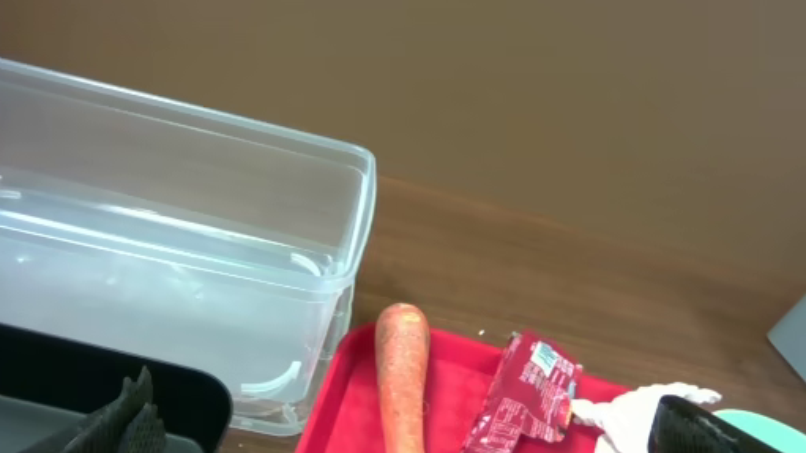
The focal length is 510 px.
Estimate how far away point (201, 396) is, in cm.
25.3
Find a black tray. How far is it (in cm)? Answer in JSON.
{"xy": [0, 382], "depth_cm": 25.5}
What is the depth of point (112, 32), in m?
0.56
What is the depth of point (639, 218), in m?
0.63
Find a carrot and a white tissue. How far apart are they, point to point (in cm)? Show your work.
Carrot: at (403, 329), depth ≈ 32.4 cm
White tissue: at (620, 415), depth ≈ 31.8 cm
Offset in the image plane ≈ 14.6 cm
Depth offset = 32.4 - 31.8 = 0.6 cm
Straight-line distance = √(offset in the image plane² + depth offset²) = √(14.6² + 0.6²) = 14.6 cm
